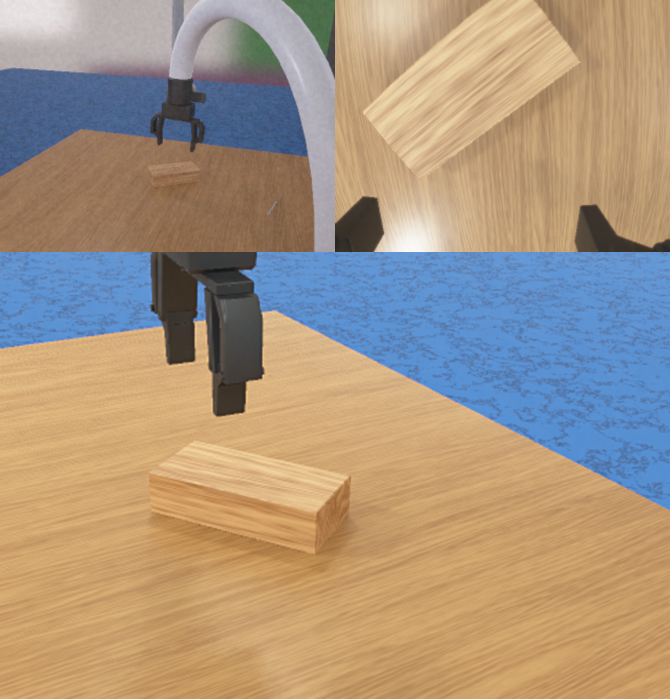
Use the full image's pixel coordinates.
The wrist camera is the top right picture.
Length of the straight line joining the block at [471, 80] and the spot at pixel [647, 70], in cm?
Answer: Approximately 11.4 cm.
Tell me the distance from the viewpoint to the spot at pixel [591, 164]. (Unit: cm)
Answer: Approximately 20.6 cm.
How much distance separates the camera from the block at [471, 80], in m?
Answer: Approximately 0.163 m.
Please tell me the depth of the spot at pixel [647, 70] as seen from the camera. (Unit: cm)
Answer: Approximately 18.4 cm.
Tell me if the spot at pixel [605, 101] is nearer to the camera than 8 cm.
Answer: No.
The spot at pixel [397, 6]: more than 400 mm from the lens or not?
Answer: No.
